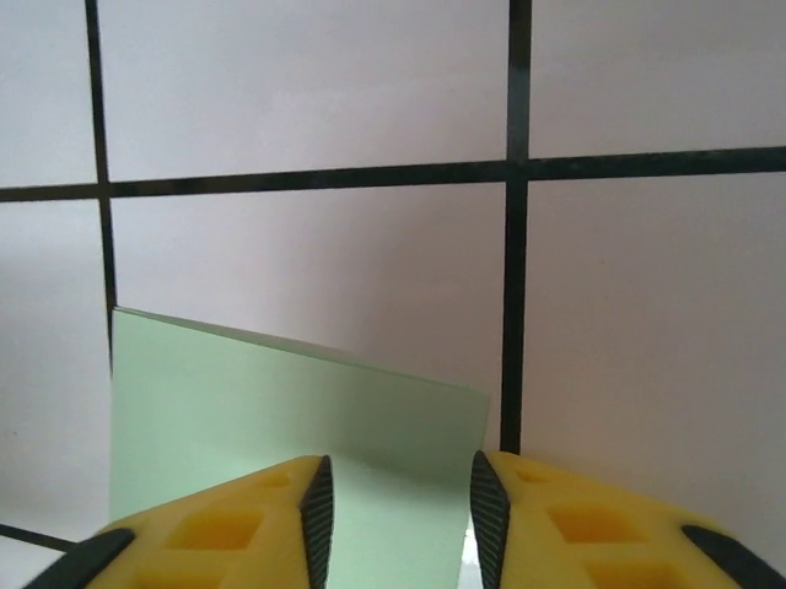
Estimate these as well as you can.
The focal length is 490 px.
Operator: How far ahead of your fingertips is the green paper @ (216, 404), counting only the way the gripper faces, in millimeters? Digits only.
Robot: 25
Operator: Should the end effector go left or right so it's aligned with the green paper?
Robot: left
